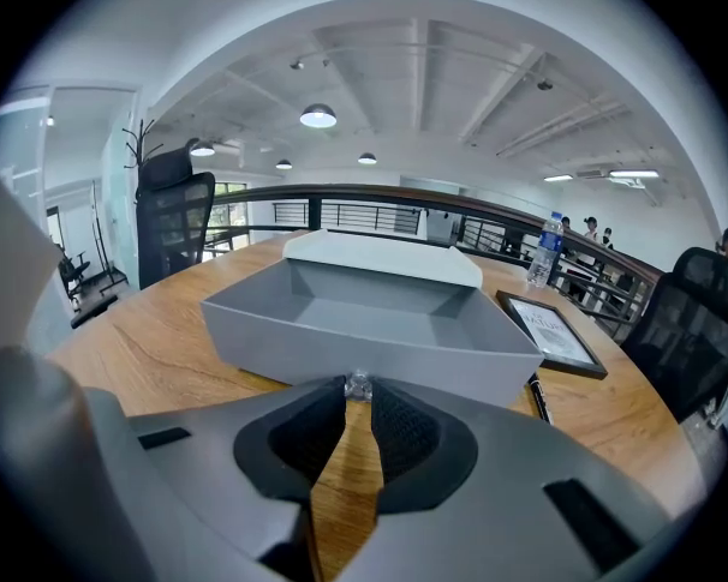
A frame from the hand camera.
(1) Depth of point (x=439, y=133) from the viewer? Give it in inches. Just the number.
Solution: 159.4
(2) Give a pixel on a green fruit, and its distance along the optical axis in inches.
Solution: No green fruit in this image.
(3) What's the camera's distance to point (x=347, y=279)? Give it in inches. Just the number.
Solution: 8.4
(4) does the white box near (x=386, y=255) exceed 20 in in distance from the camera
(Y/N)
Solution: N.
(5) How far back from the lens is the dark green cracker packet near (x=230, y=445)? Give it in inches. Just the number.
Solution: Not in frame.
